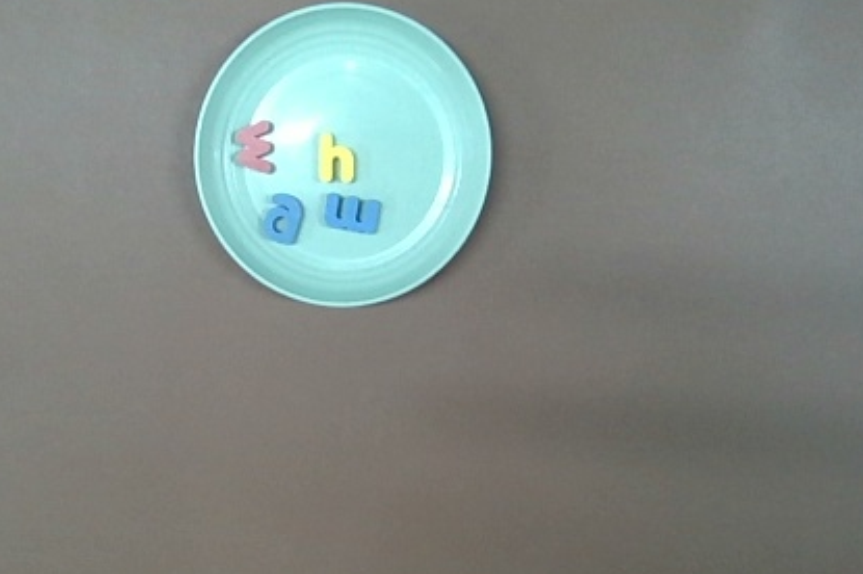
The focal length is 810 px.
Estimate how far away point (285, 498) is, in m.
0.617
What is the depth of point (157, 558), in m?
0.634
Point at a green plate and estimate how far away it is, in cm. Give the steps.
Pixel: (342, 152)
Edge pixels: (342, 5), (342, 306)
Apparent span = 306 - 5 = 301 px
Physical span ≈ 19.9 cm
Distance from the camera = focal length × physical span / apparent span = 810 × 19.9 / 301 = 53.6 cm
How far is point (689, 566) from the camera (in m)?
0.607
